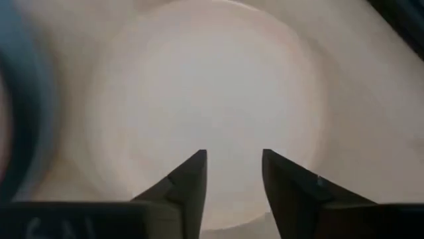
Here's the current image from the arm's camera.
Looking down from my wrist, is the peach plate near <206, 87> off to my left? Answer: Yes
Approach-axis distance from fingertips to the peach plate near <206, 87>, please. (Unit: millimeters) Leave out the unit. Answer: 96
